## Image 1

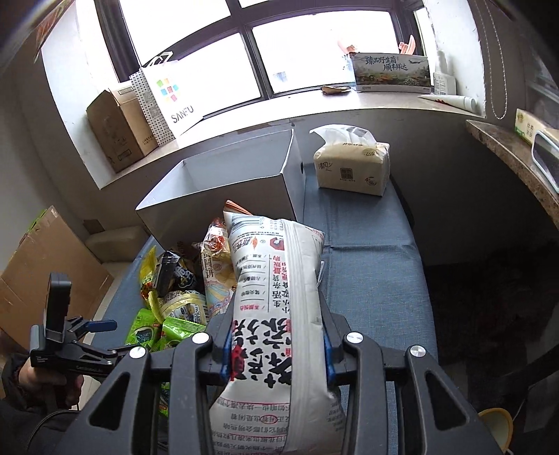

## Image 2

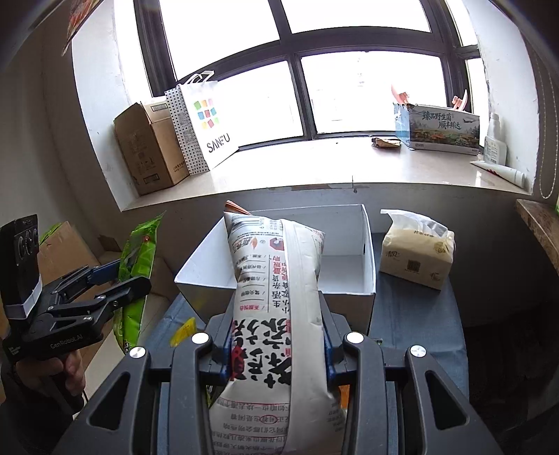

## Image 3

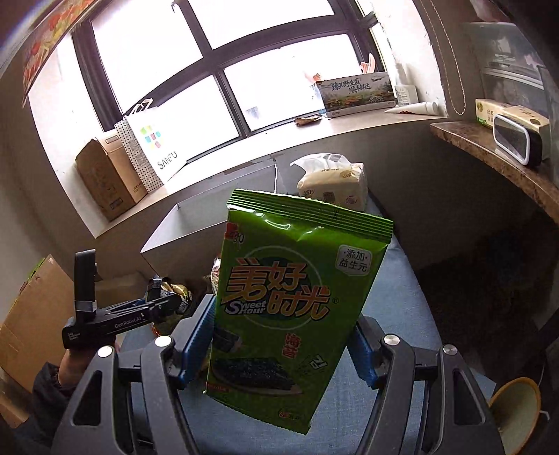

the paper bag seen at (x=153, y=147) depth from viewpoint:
85cm
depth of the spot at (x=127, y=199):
80cm
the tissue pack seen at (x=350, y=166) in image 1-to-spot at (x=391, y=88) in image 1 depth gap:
18cm
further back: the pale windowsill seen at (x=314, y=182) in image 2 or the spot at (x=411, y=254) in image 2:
The pale windowsill seen at (x=314, y=182) in image 2
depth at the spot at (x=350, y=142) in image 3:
49cm
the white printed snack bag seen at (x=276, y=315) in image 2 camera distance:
9cm
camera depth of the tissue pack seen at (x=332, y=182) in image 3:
40cm
